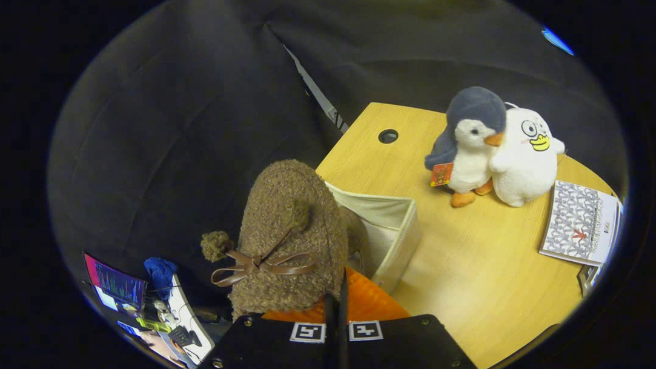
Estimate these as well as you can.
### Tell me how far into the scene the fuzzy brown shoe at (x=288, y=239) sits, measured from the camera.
0.122 meters

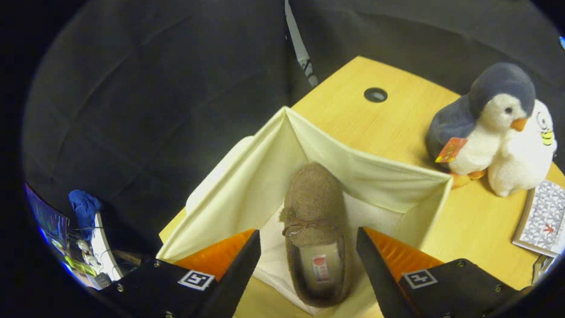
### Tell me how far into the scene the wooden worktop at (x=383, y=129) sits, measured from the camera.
0.358 meters

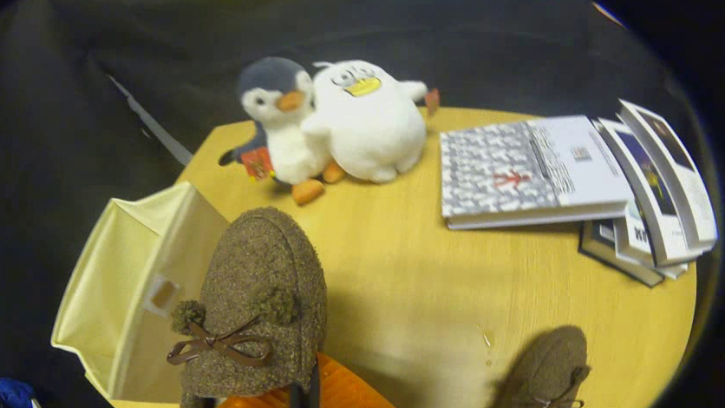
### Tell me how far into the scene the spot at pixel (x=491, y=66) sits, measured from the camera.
0.485 meters

